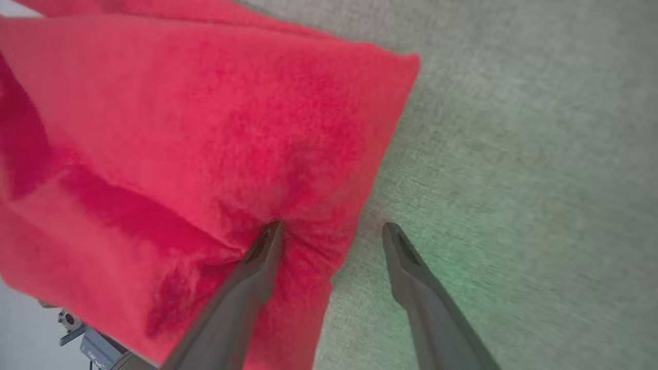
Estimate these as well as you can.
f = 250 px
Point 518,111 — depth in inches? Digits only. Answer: 3.6
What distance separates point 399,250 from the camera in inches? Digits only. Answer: 3.5
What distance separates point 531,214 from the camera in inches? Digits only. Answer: 3.8
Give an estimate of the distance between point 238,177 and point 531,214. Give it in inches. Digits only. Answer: 4.5
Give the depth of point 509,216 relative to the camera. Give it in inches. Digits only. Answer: 3.9
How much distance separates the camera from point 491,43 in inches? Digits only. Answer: 3.6
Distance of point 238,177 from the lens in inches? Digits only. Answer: 3.7
